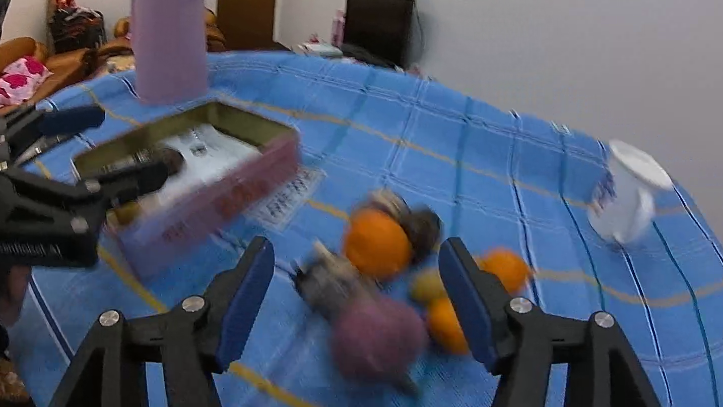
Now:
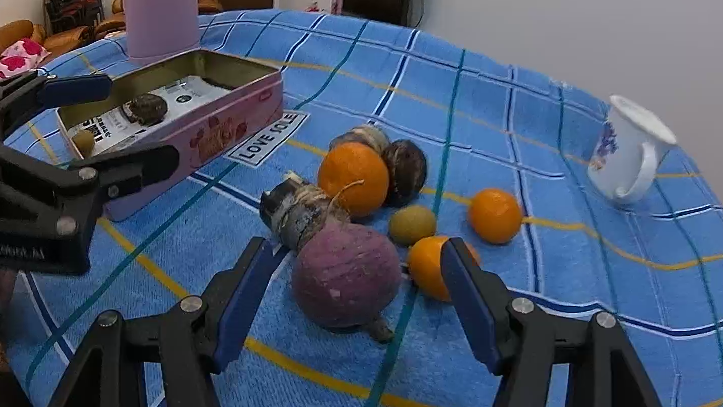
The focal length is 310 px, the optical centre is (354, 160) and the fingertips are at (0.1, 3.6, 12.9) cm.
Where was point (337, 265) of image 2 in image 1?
[367, 328]
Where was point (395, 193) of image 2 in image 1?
[415, 259]
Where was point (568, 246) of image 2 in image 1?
[568, 296]
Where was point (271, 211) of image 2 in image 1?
[304, 281]
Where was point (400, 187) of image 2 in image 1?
[418, 252]
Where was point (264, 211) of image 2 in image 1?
[298, 283]
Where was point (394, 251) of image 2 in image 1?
[416, 313]
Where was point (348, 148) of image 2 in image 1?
[371, 218]
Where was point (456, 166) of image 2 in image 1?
[467, 224]
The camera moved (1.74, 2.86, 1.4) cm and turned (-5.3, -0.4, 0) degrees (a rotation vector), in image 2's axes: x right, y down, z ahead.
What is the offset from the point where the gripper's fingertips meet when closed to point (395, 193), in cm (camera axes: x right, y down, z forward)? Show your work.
Same point in image 1: (415, 259)
Lens distortion: too large to triangulate
Depth by eye: about 20.6 cm
Right of the camera = (x - centre x) * depth / focal length = (395 - 354) * 20.6 / 310 = 2.7 cm
Down from the camera = (y - centre y) * depth / focal length = (193 - 160) * 20.6 / 310 = 2.2 cm
Offset = (right, down, depth) - fingertips = (2.7, 2.2, 20.6) - (0.1, 3.6, 12.9) = (2.6, -1.4, 7.7) cm
If I closed now, would that point be between the fingertips? no
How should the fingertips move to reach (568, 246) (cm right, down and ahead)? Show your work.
Same point in image 1: (568, 296)
Lens distortion: too large to triangulate
Depth by eye: about 18.3 cm
Right of the camera: about 15.8 cm
Down from the camera: about 6.3 cm
Offset = (right, down, depth) - fingertips = (15.8, 6.3, 18.3) - (0.1, 3.6, 12.9) = (15.7, 2.7, 5.4) cm
If I closed now, would that point be between the fingertips? no
